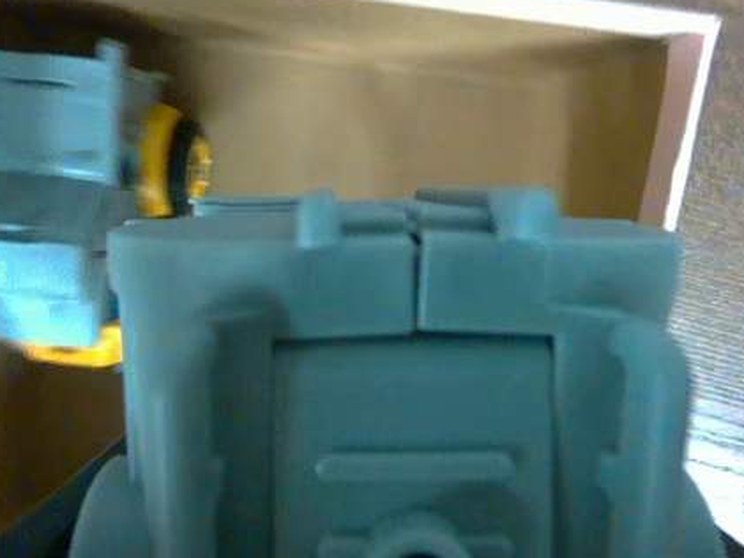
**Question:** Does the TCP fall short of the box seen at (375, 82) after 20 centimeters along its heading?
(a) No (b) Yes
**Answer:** a

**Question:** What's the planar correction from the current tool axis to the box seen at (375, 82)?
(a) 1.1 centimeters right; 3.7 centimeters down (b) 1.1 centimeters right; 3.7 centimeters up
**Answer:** b

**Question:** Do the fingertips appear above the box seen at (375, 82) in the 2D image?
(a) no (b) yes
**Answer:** a

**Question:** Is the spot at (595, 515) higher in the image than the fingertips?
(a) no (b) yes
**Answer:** a

